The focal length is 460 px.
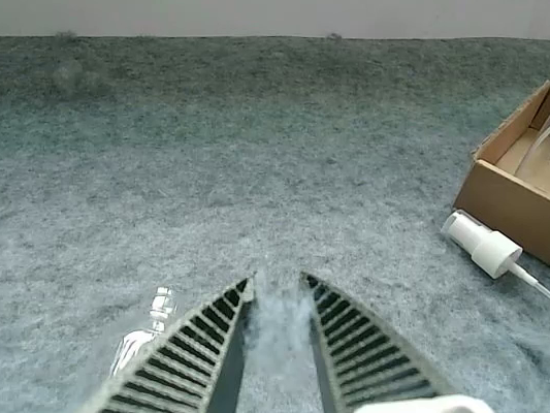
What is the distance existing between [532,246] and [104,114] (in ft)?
1.026

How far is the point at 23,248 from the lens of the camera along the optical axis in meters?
0.256

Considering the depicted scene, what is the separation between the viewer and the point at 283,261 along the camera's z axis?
0.273 meters

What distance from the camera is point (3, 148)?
1.041ft

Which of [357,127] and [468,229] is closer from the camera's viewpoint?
[468,229]

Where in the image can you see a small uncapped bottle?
[137, 344]

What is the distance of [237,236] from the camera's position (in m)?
0.283

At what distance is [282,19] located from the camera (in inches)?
18.16

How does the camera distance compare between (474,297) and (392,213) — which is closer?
(474,297)

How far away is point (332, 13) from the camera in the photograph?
1.538ft

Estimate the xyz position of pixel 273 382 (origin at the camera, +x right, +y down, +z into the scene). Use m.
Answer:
(0.000, 0.082, 0.217)

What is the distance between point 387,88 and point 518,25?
19.9 centimetres

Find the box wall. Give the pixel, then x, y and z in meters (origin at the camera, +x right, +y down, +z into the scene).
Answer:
[530, 209], at (0.151, 0.002, 0.273)

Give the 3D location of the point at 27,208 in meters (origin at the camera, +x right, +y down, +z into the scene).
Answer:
(-0.146, 0.001, 0.279)

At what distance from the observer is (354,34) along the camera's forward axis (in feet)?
1.609

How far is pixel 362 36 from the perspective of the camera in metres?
0.496

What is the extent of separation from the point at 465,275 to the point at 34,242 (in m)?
0.251

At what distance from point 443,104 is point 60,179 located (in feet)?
1.113

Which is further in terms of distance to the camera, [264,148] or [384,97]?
[384,97]
